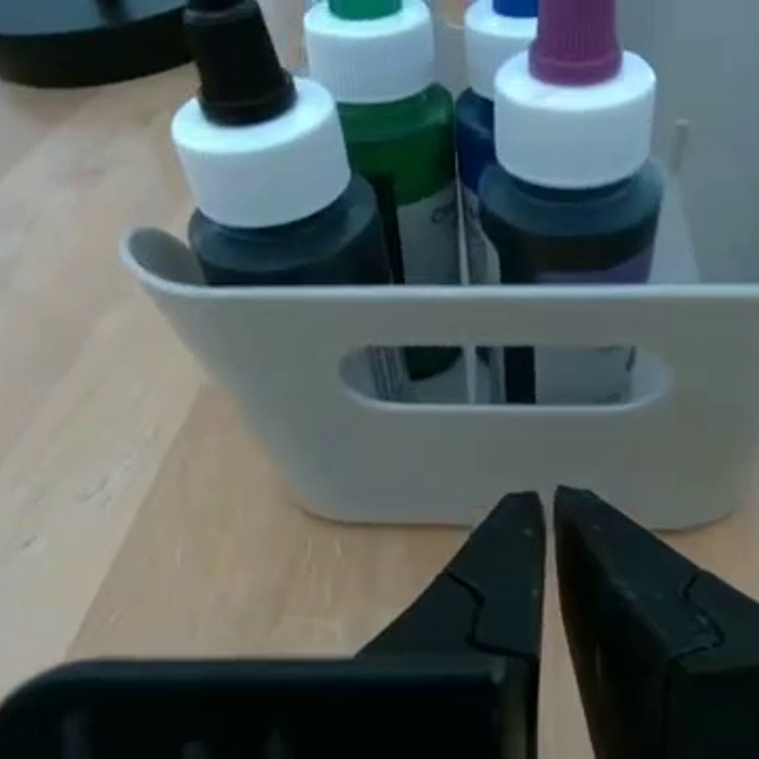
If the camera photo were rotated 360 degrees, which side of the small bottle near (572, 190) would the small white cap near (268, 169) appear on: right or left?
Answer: left
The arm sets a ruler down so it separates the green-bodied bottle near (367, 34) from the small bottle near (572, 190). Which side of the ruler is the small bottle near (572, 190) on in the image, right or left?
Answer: right
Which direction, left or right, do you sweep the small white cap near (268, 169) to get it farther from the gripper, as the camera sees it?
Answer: left
